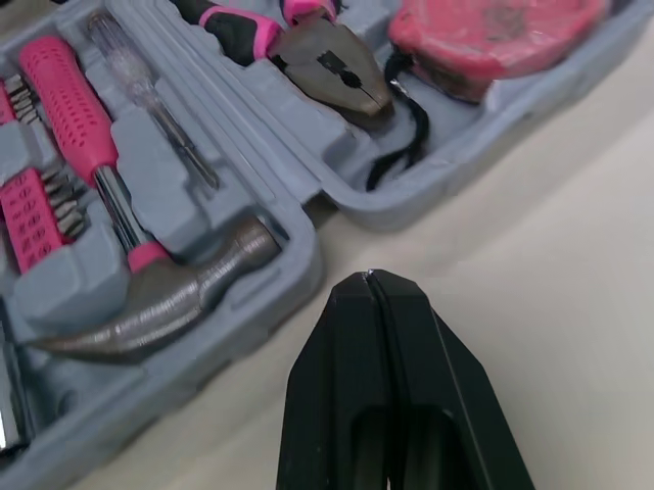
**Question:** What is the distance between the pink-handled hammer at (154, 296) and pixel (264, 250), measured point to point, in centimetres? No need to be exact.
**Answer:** About 3 cm.

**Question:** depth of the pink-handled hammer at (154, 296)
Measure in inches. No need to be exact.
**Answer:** It's roughly 4 in from the lens.

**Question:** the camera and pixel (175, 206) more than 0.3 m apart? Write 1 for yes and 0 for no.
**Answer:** 0

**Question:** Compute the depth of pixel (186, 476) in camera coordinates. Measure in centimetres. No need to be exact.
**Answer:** Its depth is about 11 cm.

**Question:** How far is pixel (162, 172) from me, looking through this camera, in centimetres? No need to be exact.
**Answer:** Its depth is about 13 cm.

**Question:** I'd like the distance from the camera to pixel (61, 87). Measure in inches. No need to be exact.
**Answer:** The depth is 6 in.

